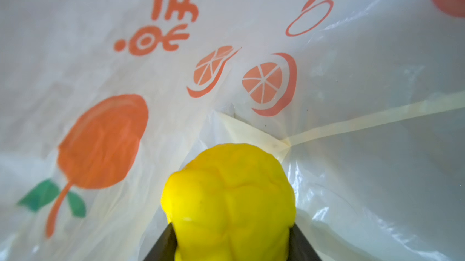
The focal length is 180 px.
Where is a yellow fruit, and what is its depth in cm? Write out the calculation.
Location: (227, 199)
Edge pixels: (174, 230), (295, 208)
Apparent size = sqrt((295 - 174)^2 + (230 - 208)^2) = 123 px
True size: about 5.5 cm
Depth = focal length * true size / apparent size = 180 * 5.5 / 123 = 8.0 cm
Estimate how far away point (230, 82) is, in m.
0.23
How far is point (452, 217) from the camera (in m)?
0.11
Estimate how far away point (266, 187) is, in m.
0.08
